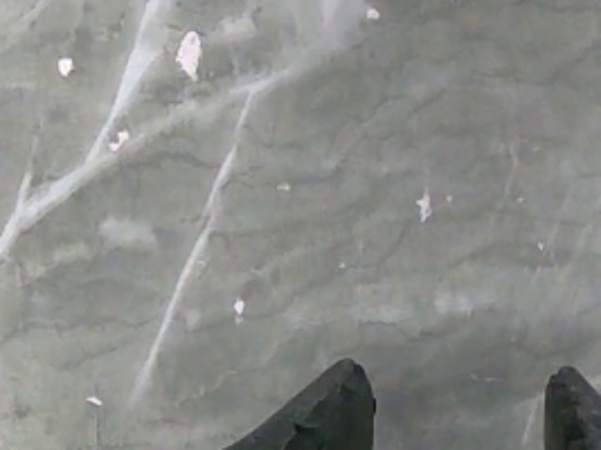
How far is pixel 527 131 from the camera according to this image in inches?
7.09

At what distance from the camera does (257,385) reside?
18.2 cm

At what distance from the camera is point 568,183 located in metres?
0.182

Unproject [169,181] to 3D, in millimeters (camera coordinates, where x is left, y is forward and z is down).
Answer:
(22, 176, -7)

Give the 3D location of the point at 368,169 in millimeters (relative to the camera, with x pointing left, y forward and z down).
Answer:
(-13, 179, -10)

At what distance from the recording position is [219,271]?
0.179m

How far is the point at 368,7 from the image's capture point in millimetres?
175

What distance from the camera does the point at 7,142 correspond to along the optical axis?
0.173 metres

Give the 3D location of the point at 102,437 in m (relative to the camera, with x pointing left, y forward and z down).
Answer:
(0.034, 0.181, 0.038)

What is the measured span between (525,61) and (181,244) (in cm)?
7.1

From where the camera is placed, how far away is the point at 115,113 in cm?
17.3

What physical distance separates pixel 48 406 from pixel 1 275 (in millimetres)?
24

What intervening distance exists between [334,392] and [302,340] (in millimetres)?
54

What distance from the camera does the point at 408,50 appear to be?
0.578 ft

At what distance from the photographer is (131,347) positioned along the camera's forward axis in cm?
17.9

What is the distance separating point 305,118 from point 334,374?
0.180ft

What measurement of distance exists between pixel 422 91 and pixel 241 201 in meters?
0.038

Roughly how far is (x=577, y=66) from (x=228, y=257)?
0.074 m
